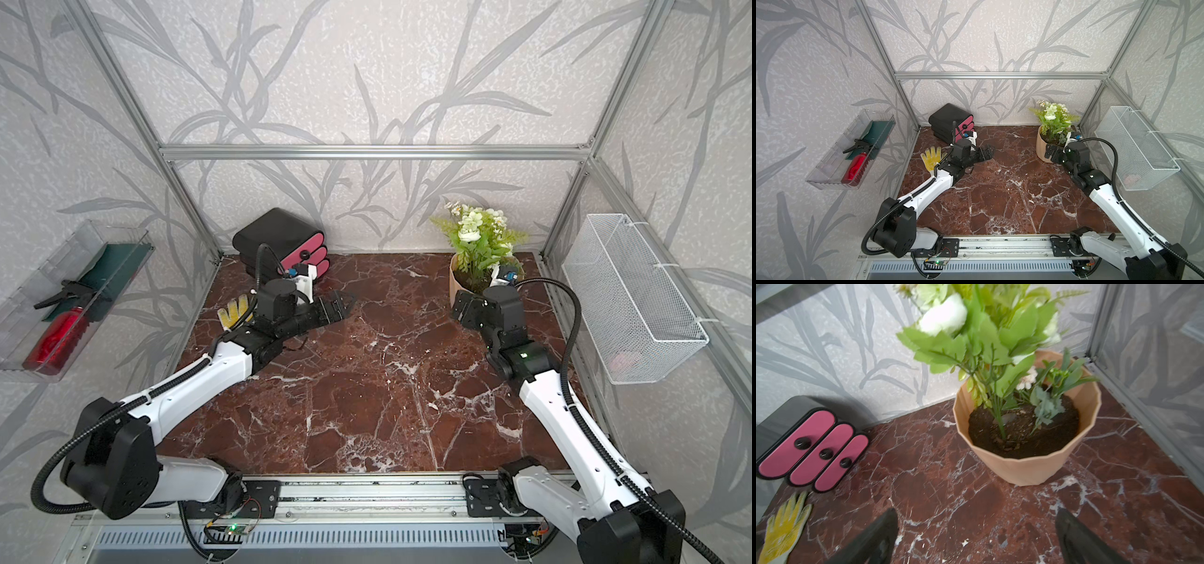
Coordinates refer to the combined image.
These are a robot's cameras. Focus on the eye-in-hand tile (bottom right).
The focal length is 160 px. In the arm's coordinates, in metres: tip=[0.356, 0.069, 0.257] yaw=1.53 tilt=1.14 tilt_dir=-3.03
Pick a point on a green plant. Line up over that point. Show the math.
Green plant: pixel (1044, 406)
Where the gripper would land: (1019, 540)
Gap right in the image ≈ 0.074 m
Gap up in the image ≈ 0.137 m
Image right, in the arm's axes = (cos(yaw), sin(yaw)) = (cos(1.53), sin(1.53)) = (0.041, 0.999)
Image up, in the arm's axes = (-sin(yaw), cos(yaw)) = (-0.999, 0.041)
Move = gap right × image right + gap up × image up = 0.074 × (0.041, 0.999) + 0.137 × (-0.999, 0.041) = (-0.134, 0.080) m
New position = tip + move = (0.356, 0.069) + (-0.134, 0.080) = (0.222, 0.149) m
Length of the move = √((-0.134)² + 0.080²) = 0.156 m
Lined up before moving (within 0.02 m)? 0.156 ≥ 0.02, so no
